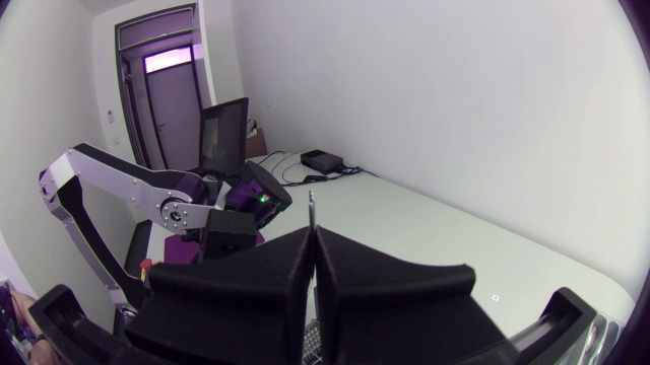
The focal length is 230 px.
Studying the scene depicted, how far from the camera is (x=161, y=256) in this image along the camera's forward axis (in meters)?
0.629

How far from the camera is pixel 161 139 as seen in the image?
3678 mm

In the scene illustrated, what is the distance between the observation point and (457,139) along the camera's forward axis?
0.620 metres

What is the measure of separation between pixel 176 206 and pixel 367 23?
892mm

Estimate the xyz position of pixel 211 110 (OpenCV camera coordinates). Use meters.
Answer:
(-0.566, -0.333, 1.137)

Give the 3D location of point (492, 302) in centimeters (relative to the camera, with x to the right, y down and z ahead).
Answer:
(37.6, 28.1, 32.2)

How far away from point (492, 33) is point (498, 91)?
16.2 centimetres

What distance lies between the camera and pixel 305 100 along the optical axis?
1.375 metres

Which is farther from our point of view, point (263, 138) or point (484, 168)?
point (263, 138)

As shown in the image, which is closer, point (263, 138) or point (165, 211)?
point (165, 211)

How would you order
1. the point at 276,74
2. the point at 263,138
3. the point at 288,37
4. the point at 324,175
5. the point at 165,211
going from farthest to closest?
the point at 263,138
the point at 276,74
the point at 288,37
the point at 324,175
the point at 165,211

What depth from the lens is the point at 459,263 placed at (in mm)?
460

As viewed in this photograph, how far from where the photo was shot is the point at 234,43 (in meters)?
2.358

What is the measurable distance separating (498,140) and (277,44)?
1.473 m

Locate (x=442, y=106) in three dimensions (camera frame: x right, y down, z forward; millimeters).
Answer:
(399, -203, 632)

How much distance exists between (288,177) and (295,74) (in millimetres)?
693

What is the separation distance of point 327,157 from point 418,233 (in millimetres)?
658

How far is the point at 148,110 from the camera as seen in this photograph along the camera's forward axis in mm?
3392

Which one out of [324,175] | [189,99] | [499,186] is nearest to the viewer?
[499,186]

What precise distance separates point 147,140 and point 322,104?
3962 mm

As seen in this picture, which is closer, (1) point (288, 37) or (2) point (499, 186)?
(2) point (499, 186)

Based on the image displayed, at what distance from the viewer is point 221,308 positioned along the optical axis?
0.123 ft

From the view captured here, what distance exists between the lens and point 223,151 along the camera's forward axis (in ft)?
3.308
